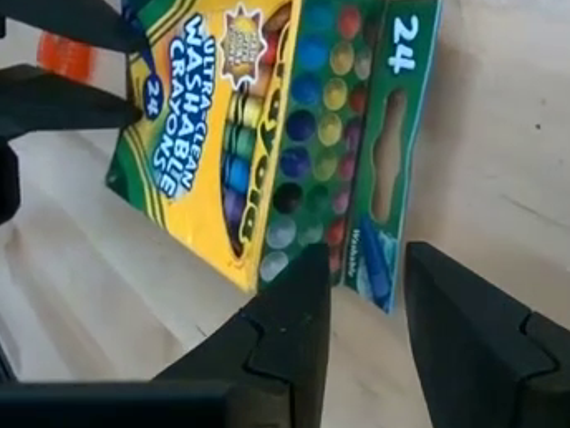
1. Camera distance of the crayon box near [279, 73] (cm)? Leave out the unit.
11.7
2. My fingers vs the crayon box near [279, 73]: how far apart, left to right (cm)?
left 2.0
